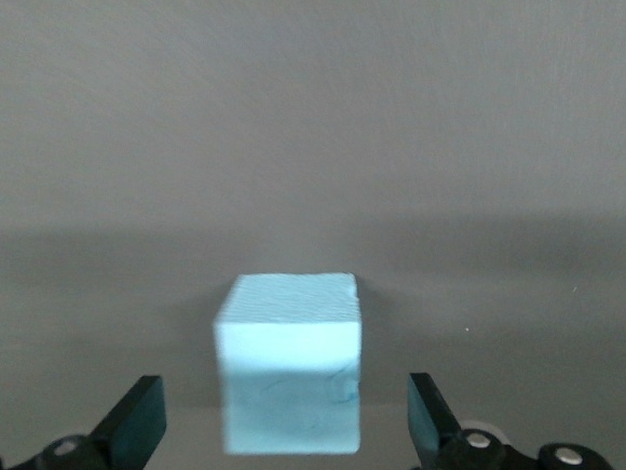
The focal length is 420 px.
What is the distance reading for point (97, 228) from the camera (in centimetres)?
21.7

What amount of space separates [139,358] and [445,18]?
233 mm

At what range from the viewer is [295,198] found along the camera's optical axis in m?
0.21

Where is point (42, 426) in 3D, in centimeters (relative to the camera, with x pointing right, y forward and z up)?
(-16.1, 24.5, -11.4)

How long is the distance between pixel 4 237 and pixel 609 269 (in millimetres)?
316

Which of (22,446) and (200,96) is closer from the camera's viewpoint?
(200,96)

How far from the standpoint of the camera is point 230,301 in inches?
7.42

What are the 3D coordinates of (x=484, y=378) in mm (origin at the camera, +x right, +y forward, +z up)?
(95, 229, -80)

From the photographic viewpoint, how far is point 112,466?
110 mm

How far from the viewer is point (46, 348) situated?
0.23 m

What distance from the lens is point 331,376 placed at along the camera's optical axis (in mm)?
171

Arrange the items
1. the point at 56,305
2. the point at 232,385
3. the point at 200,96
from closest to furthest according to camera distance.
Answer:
the point at 232,385 < the point at 200,96 < the point at 56,305

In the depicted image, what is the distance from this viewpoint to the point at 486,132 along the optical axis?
0.20 meters

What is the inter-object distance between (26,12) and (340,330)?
7.99 inches

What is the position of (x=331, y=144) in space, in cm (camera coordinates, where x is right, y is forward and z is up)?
(0.9, 20.3, 4.4)

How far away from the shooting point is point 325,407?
174 mm

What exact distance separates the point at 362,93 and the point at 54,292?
0.631 ft

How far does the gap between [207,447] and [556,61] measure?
27.5 centimetres

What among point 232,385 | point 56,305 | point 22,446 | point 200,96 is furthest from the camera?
point 22,446

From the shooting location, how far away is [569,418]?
23.3 centimetres

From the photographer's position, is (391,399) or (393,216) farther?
(391,399)

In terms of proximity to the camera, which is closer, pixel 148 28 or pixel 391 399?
pixel 148 28

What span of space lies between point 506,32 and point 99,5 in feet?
0.61
